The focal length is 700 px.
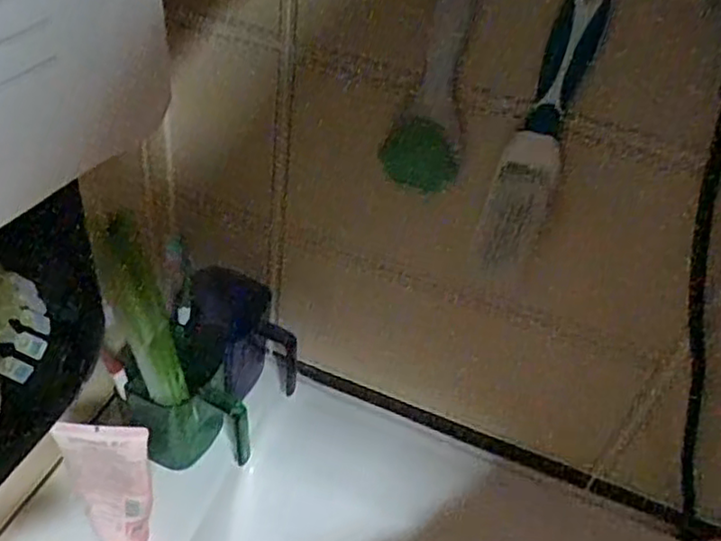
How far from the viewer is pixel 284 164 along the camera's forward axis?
1.791 ft

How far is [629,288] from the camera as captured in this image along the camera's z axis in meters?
0.471

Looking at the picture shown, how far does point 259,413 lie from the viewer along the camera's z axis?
612 mm

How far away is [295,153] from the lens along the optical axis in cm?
53.5

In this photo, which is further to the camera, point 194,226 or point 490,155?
point 194,226

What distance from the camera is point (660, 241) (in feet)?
1.438

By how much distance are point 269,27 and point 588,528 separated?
1.528 feet

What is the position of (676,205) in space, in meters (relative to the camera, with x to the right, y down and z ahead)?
(0.180, -0.037, 0.418)

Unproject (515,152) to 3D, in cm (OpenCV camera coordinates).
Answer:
(8.8, -6.8, 41.3)

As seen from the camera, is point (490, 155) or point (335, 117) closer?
point (490, 155)

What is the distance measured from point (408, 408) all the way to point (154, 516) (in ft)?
0.785

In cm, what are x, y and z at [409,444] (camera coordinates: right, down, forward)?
(4.3, 15.5, 62.5)

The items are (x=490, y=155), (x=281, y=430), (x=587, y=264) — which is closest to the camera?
(x=490, y=155)

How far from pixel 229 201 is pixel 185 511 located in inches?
10.25

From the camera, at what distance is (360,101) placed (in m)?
0.472

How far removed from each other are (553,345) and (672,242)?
0.413 ft

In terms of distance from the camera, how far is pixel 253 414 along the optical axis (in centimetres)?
61.1

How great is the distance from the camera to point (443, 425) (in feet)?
2.064

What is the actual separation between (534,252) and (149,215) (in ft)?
0.951

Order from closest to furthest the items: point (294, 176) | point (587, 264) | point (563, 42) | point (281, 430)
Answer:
1. point (563, 42)
2. point (587, 264)
3. point (294, 176)
4. point (281, 430)

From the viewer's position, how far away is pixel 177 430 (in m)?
0.567

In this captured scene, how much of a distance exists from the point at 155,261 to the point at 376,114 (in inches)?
8.38

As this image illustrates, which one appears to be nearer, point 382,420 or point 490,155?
point 490,155
